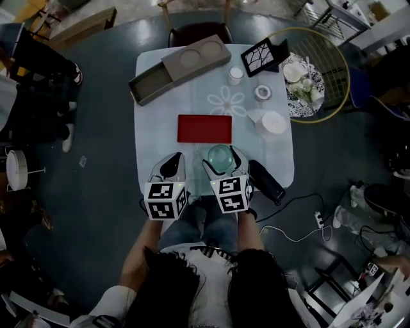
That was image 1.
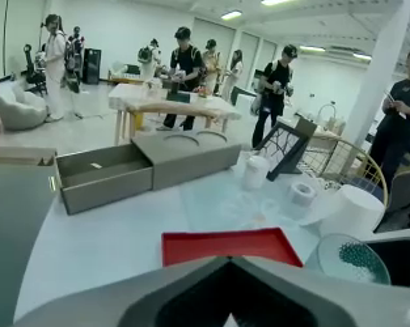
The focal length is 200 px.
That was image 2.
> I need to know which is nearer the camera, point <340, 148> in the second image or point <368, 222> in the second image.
Point <368, 222> in the second image is the nearer one.
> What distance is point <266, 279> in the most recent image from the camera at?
Looks like 76 millimetres.
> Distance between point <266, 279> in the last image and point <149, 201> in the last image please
~294 millimetres
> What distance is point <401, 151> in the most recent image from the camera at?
Around 1263 millimetres.
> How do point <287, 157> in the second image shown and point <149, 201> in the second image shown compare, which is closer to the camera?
Point <149, 201> in the second image shown, it seems.
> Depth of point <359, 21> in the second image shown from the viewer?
I'd estimate 2323 millimetres.
